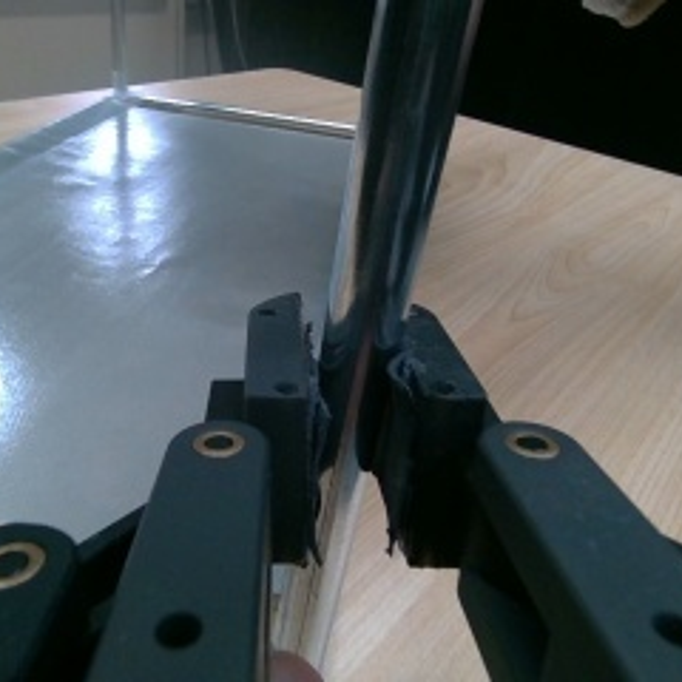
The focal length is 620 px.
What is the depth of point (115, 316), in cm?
26.9
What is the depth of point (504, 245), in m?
0.37
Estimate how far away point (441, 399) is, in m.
0.08
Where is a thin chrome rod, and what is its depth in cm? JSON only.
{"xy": [416, 69], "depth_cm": 6.9}
